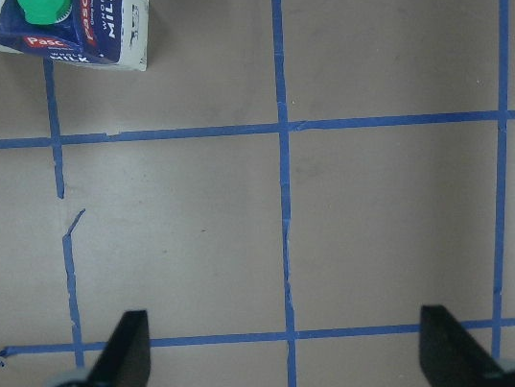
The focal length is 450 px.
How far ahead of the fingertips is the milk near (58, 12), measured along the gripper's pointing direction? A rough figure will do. 5 in
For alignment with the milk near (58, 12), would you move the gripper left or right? left
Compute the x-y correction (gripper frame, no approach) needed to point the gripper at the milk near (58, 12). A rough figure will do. 5 in left, 5 in up
